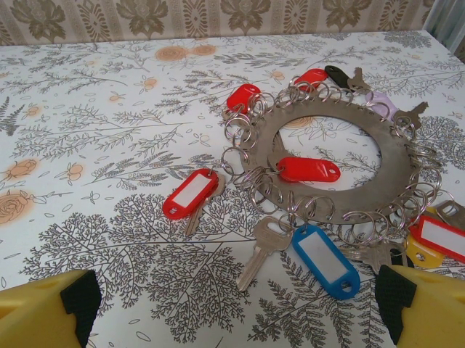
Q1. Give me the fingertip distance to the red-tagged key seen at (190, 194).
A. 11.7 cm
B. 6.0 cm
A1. A

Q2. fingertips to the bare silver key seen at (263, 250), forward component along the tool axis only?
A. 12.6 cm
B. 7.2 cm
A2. B

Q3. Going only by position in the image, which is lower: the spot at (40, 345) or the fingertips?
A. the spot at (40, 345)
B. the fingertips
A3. A

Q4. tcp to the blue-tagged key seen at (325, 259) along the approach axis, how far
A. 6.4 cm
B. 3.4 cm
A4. A

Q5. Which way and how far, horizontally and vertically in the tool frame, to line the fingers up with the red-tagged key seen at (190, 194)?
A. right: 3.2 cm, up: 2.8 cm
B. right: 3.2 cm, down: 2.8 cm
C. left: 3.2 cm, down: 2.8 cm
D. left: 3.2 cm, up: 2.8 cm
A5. C

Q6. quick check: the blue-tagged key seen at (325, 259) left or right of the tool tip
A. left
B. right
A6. B

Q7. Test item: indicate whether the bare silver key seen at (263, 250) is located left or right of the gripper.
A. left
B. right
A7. B

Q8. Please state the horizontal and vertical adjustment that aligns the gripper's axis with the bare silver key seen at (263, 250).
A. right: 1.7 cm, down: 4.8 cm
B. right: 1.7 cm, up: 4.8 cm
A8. A

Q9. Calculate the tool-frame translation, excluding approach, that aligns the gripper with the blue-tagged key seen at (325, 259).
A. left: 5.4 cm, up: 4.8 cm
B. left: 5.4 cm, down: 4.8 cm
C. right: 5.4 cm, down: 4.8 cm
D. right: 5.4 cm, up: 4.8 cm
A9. C

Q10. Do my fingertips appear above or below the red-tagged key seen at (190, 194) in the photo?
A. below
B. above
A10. A

